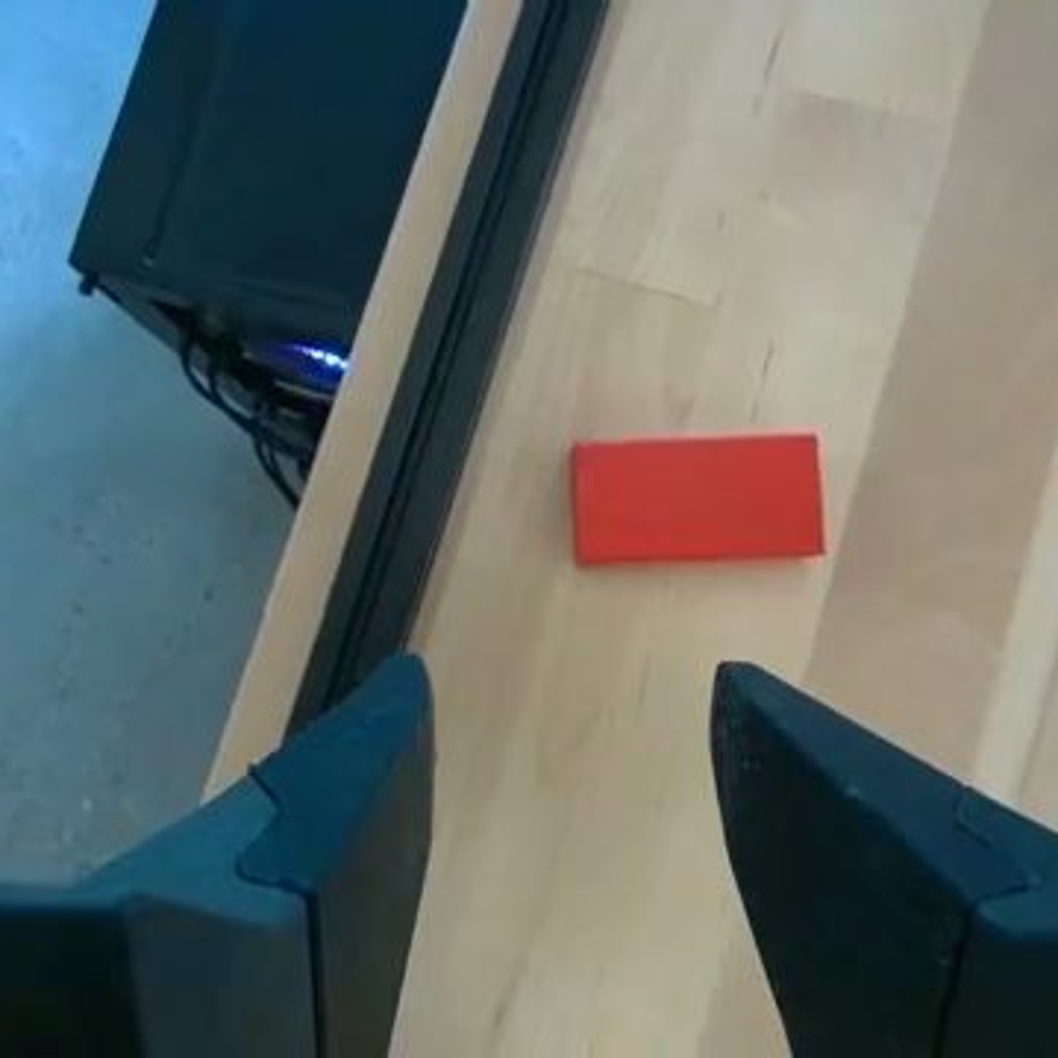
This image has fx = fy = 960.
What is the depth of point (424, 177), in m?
0.250
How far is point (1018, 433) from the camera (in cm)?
24.8
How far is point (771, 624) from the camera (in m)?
0.244
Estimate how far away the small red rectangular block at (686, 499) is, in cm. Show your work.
Real size ~ 6.1 cm
Edge pixels: (574, 504), (821, 494)
Size in pixels = sqrt((821 - 574)**2 + (504 - 494)**2) = 247 px
Distance from the camera = focal length * real size / size in pixels = 960 * 6.1 / 247 = 23.7 cm
